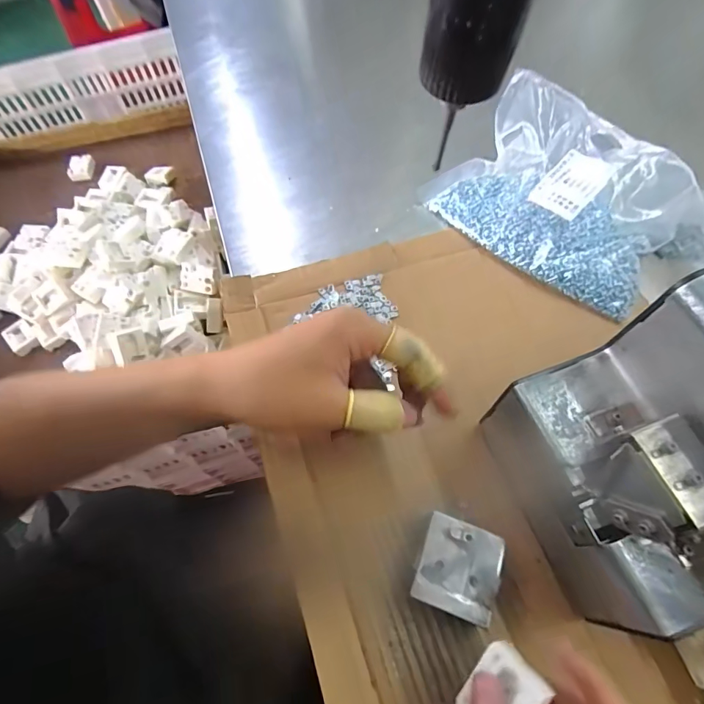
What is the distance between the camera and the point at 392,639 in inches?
9.64

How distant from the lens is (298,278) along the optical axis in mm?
355

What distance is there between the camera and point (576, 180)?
0.335m

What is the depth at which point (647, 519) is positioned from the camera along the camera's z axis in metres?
0.187

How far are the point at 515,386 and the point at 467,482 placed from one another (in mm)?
94

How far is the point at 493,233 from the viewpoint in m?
0.364

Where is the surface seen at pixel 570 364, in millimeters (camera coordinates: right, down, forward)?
(119, 7, 233)

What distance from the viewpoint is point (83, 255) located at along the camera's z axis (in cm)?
46.5

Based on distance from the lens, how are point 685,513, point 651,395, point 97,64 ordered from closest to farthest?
1. point 685,513
2. point 651,395
3. point 97,64

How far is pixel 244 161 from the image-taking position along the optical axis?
437 mm

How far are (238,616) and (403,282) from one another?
30.4 centimetres

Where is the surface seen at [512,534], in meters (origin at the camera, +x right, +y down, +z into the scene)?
(0.102, 0.117, 0.271)

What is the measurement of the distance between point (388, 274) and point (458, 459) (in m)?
0.161

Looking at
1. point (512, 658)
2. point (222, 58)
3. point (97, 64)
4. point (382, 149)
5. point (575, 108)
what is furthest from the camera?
point (97, 64)

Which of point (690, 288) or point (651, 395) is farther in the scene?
point (651, 395)

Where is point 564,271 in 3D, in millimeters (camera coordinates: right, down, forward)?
(167, -63, 338)

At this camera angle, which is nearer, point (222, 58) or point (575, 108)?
point (575, 108)

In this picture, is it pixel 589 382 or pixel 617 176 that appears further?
pixel 617 176

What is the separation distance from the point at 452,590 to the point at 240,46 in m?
0.630

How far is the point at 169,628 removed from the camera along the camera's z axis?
1.047ft

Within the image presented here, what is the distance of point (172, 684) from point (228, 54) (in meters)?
0.655

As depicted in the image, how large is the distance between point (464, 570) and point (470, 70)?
0.241 metres

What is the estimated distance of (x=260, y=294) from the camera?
342 millimetres
